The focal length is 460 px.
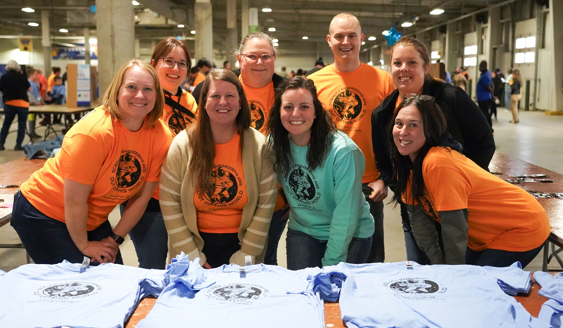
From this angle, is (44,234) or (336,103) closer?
(44,234)

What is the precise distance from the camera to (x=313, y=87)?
232cm

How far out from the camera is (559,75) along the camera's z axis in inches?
595

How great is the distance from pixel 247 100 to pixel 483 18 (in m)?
19.4

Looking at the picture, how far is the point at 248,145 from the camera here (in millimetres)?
2270

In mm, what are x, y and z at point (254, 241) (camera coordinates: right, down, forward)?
(-135, 382, 2281)

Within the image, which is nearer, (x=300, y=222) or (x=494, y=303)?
(x=494, y=303)

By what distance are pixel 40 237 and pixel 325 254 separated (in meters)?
1.36

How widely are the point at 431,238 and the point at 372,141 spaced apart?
0.70 metres

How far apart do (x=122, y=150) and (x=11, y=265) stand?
8.10 feet

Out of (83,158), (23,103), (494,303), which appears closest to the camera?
(494,303)

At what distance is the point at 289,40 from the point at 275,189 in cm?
3337

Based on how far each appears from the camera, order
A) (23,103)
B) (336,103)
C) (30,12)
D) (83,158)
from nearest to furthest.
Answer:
1. (83,158)
2. (336,103)
3. (23,103)
4. (30,12)

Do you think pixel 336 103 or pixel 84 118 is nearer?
pixel 84 118

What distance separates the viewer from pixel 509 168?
158 inches

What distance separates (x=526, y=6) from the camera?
17.0 m

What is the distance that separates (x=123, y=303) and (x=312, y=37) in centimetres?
3155

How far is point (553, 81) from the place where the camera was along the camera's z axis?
15445mm

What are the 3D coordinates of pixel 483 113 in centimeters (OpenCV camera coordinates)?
(111, -28, 254)

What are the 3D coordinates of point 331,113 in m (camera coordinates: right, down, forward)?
(0.31, -0.31, 2.86)

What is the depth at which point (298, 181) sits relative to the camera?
7.50 ft

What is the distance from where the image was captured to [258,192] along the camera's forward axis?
2297mm

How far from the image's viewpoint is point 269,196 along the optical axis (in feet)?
7.57
